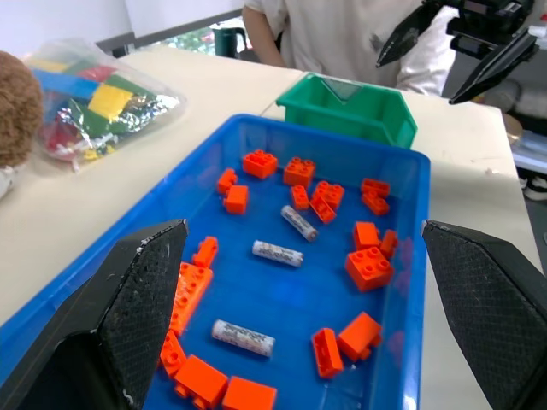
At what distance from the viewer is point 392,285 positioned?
27.6 centimetres

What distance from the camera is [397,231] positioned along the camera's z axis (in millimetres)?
337

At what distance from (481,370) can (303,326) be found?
0.200 m

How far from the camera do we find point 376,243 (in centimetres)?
31.7

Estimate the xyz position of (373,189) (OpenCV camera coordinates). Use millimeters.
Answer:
(117, -21, 392)

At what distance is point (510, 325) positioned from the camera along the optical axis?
2.52 inches

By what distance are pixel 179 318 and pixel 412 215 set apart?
0.714 feet

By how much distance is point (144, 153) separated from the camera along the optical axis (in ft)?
1.522

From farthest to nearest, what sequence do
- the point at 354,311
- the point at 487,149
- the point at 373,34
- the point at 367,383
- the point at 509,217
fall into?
1. the point at 373,34
2. the point at 487,149
3. the point at 509,217
4. the point at 354,311
5. the point at 367,383

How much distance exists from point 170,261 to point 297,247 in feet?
0.817

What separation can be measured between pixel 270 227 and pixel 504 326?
28.7 centimetres

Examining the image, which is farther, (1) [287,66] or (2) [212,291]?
(1) [287,66]

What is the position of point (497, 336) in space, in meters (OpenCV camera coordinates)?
(0.045, 0.026, 0.068)

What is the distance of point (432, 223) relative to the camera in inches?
3.82

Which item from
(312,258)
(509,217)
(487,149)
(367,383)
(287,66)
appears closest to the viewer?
(367,383)

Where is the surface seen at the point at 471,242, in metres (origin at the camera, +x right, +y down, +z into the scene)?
(0.046, 0.008, 0.077)

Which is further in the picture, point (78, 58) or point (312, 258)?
point (78, 58)

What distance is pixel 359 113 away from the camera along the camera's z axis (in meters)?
0.516

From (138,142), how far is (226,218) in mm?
222

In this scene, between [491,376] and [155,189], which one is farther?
[155,189]

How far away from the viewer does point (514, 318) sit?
0.063 meters

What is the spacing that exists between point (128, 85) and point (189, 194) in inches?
10.52

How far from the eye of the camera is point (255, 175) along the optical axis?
407mm
